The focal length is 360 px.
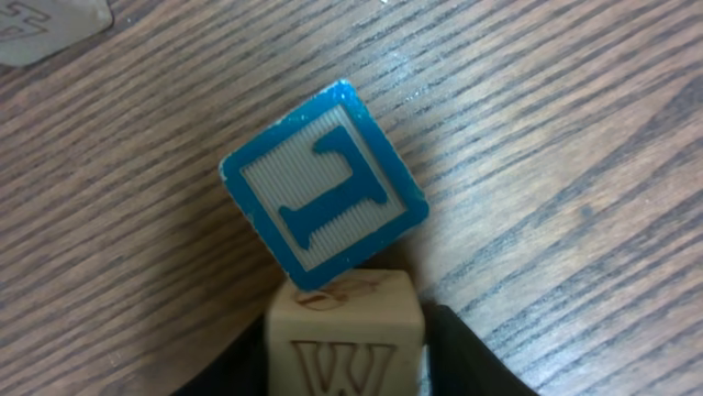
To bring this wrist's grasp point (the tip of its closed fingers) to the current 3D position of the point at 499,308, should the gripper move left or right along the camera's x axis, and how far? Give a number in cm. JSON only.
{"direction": "right", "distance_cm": 4.1}

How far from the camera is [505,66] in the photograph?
0.296ft

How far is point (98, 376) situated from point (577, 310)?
0.453 feet

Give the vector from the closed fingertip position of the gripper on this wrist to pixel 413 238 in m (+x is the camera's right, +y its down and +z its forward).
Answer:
(0.017, -0.023, 0.001)

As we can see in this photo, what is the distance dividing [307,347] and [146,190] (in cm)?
6.3

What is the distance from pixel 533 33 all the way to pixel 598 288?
0.070m

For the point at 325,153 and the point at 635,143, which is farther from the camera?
the point at 635,143

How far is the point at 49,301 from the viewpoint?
0.101m

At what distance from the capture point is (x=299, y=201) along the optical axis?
0.064m

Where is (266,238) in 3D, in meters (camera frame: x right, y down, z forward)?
(-0.016, 0.007, 0.065)

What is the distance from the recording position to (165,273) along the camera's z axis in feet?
0.325

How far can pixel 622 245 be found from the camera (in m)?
0.095

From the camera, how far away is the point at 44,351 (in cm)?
10.3

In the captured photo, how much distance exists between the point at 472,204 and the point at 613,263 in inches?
1.64

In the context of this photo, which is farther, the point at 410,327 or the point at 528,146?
the point at 528,146

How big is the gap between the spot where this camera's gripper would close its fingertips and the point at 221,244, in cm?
4.1

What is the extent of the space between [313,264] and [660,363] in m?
0.104

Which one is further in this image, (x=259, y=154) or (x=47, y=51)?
(x=47, y=51)

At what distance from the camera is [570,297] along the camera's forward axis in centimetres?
9.7

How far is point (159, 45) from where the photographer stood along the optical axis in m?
0.092

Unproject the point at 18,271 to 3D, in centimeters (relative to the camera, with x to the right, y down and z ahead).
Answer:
(-9.5, 2.1, 10.0)

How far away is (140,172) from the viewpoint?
0.096 meters

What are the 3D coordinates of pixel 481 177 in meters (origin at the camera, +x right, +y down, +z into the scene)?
(0.034, -0.006, 0.094)
